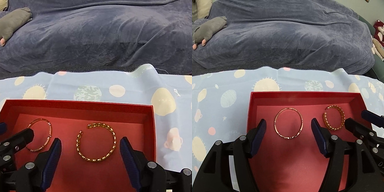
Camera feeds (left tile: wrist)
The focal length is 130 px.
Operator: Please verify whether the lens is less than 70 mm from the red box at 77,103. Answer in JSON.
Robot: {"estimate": false}
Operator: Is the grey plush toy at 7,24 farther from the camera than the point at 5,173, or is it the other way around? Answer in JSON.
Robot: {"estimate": "grey plush toy at 7,24"}
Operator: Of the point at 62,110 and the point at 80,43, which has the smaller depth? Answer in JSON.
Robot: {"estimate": "point at 62,110"}
